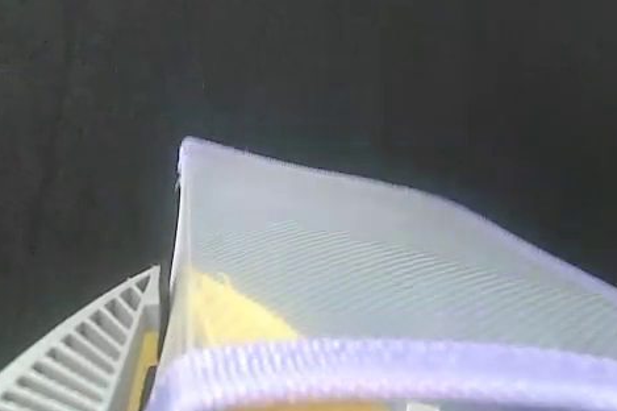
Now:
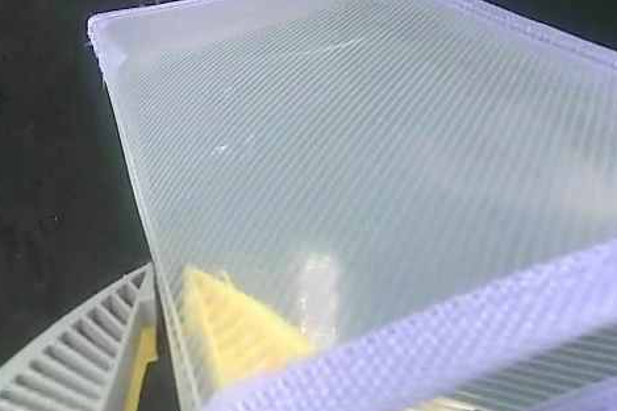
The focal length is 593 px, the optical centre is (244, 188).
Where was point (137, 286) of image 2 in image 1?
on the gripper
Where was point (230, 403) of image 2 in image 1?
moved
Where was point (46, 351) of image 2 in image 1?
on the gripper
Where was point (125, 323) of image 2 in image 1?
on the gripper
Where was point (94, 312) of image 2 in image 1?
on the gripper
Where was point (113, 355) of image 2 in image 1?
on the gripper
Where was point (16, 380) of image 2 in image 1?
on the gripper
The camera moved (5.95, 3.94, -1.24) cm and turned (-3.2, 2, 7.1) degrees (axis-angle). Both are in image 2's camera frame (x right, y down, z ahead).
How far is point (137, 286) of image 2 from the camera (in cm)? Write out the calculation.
In image 1: it moves with the camera, so can't triangulate
Estimated depth ≈ 13.1 cm
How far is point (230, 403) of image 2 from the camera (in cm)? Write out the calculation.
In image 1: it moved, so can't triangulate
Estimated depth ≈ 8.7 cm
